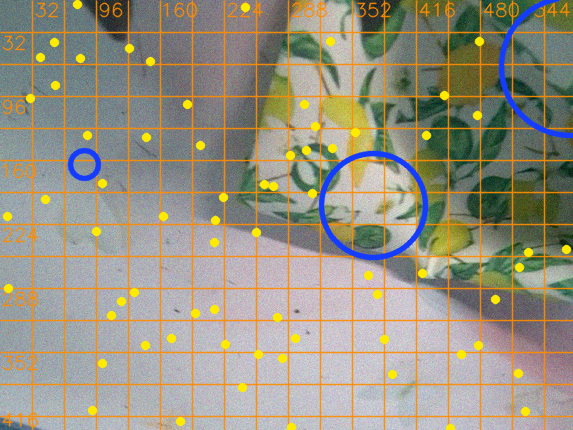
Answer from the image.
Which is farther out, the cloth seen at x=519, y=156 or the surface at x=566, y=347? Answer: the surface at x=566, y=347
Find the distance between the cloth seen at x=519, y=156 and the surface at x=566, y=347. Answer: 11.0 cm
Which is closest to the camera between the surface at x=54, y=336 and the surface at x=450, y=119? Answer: the surface at x=450, y=119
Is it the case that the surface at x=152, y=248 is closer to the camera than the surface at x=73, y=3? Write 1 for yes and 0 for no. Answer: 0
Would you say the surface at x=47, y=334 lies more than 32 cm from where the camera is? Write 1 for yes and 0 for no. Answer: 0
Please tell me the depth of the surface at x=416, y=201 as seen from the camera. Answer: 17.7 cm
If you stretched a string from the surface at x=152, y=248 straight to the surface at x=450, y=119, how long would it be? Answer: 15.0 cm
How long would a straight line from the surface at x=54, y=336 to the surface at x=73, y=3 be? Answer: 16.6 cm
